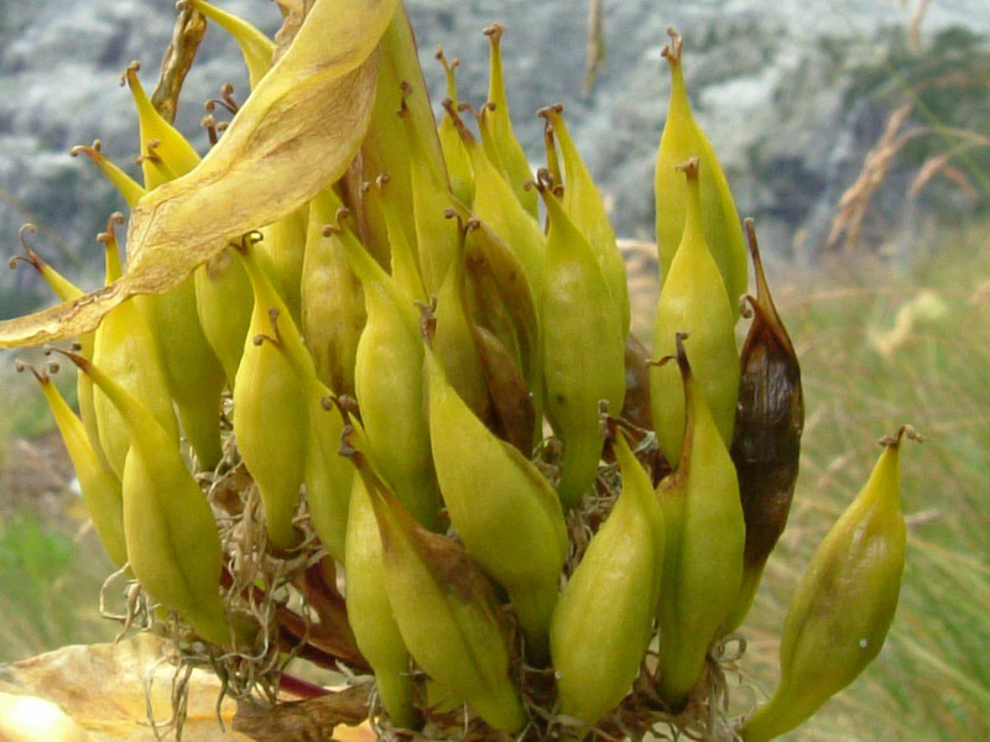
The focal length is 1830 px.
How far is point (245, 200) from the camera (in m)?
0.184
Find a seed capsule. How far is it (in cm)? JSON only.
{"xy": [765, 430], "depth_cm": 19.7}
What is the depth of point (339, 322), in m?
0.197
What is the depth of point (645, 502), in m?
0.187
